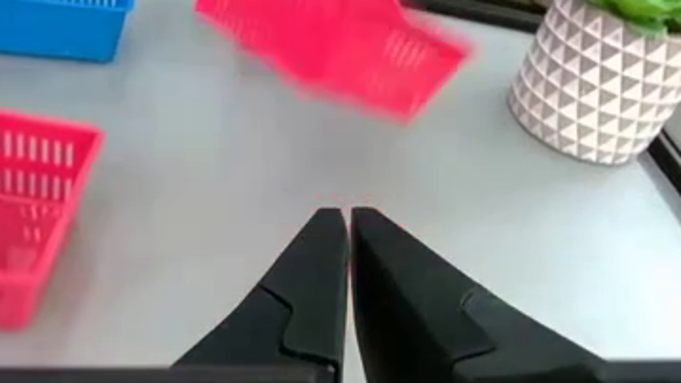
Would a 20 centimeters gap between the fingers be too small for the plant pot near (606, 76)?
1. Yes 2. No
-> 2
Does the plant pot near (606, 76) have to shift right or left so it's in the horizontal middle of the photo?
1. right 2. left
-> 2
